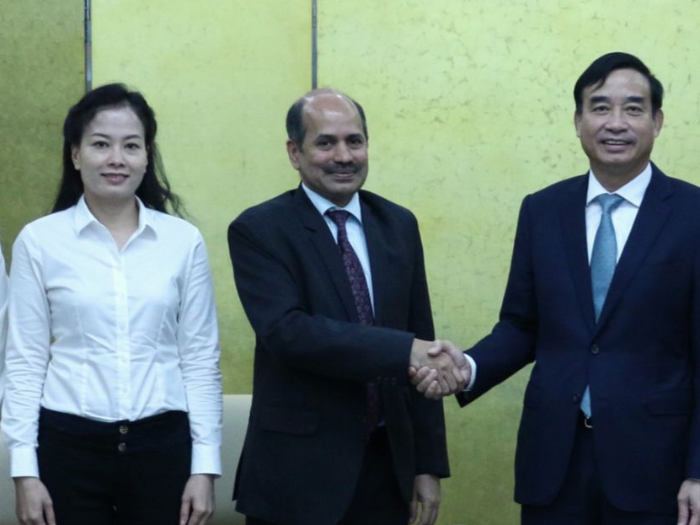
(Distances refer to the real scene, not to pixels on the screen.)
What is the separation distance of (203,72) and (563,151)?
1.09 m

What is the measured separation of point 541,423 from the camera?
3135 millimetres

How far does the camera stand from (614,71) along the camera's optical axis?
3.17m

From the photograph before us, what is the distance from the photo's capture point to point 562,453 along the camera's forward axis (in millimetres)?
3097

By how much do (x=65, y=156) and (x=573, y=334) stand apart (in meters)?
1.16

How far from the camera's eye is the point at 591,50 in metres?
4.49

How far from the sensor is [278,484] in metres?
3.23

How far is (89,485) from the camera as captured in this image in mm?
3244

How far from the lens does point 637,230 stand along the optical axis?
3.15 metres

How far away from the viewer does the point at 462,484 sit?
4.54m

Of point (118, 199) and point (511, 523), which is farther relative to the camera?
point (511, 523)

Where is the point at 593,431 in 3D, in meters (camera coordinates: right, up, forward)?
(0.50, -0.35, 3.08)

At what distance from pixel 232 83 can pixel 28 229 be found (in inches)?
53.6

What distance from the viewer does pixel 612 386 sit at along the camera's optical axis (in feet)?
10.1

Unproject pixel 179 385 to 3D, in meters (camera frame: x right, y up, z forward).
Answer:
(-0.36, -0.27, 3.33)

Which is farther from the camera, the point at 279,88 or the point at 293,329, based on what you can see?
the point at 279,88

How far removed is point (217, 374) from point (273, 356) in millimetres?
130

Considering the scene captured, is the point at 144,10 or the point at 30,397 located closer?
the point at 30,397

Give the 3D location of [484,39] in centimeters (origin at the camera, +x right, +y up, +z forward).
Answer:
(40, 66, 453)

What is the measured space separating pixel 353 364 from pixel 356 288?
0.79 ft

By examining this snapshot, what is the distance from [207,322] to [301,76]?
140 centimetres
